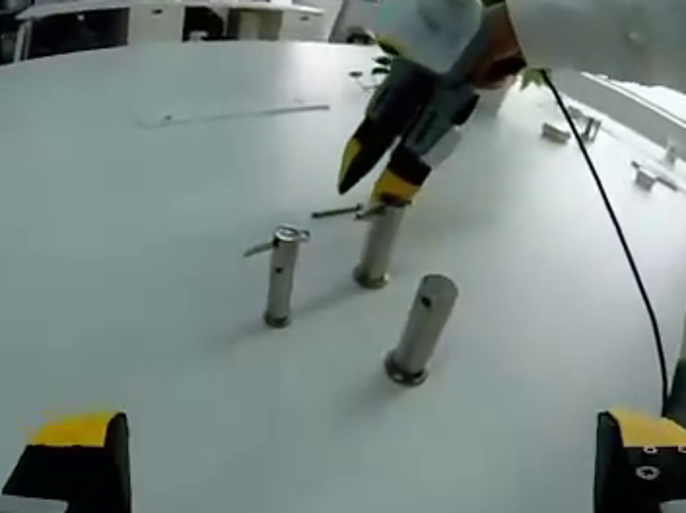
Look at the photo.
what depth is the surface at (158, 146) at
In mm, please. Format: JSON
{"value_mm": 404}
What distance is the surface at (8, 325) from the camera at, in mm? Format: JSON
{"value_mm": 187}
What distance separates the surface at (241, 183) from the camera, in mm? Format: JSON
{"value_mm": 370}
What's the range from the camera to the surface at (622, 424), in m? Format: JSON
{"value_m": 0.086}
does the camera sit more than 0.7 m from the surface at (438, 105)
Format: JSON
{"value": false}
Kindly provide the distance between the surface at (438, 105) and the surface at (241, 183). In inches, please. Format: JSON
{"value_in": 7.5}
